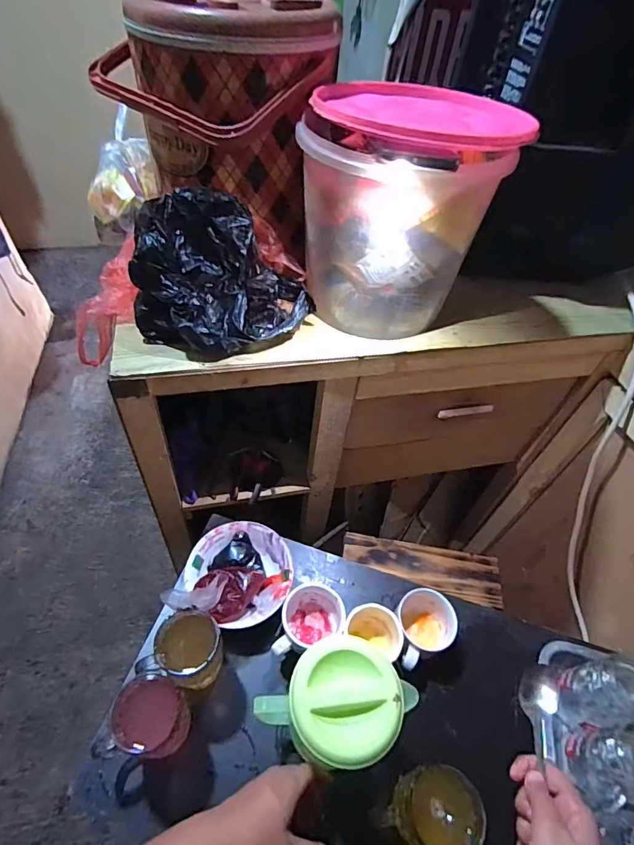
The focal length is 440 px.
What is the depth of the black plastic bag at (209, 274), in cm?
57.4
